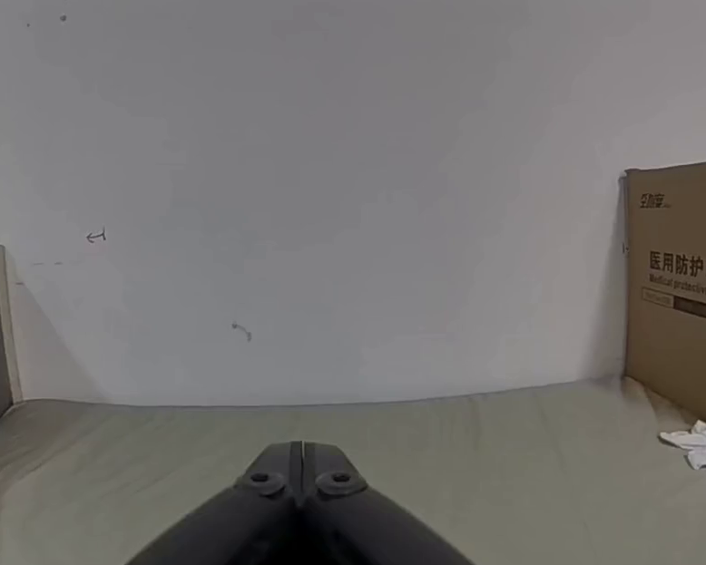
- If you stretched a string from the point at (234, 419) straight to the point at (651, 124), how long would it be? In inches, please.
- About 46.9 in.
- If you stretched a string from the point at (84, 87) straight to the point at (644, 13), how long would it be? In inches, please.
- About 55.4 in.
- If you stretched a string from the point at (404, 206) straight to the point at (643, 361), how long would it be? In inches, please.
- About 26.6 in.
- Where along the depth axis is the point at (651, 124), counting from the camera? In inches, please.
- About 43.7 in.
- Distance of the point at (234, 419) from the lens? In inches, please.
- About 40.5 in.
